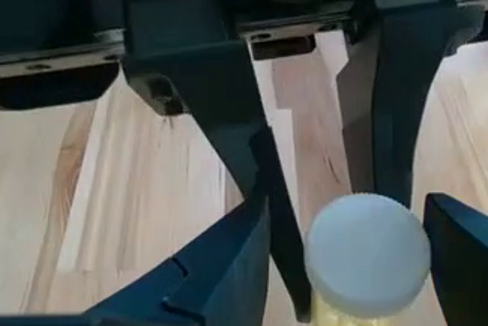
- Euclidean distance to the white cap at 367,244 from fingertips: 0.4 inches
